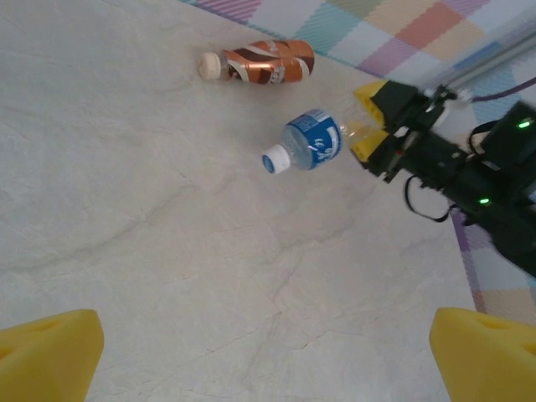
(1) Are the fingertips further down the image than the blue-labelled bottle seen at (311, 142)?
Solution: yes
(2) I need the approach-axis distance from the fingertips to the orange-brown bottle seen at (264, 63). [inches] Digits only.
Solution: 15.8
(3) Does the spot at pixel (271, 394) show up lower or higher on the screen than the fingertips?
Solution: lower
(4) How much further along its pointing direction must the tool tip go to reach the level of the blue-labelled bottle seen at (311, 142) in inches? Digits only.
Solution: 11.5
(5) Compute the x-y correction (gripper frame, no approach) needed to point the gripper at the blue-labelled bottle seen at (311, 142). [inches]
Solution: right by 2.1, then down by 1.2
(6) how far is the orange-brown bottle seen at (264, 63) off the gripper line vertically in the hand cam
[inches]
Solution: up by 1.9
